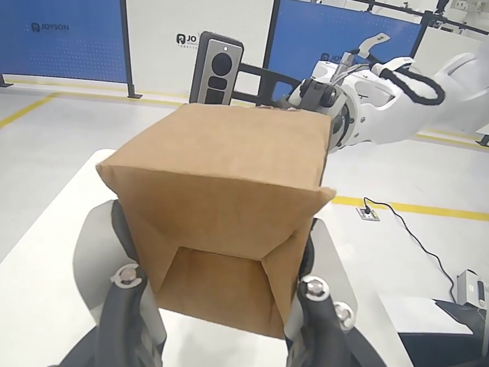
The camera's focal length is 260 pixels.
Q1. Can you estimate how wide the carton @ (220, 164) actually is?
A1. Approx. 2.9 in

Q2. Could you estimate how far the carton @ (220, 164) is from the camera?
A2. Approx. 3.4 in

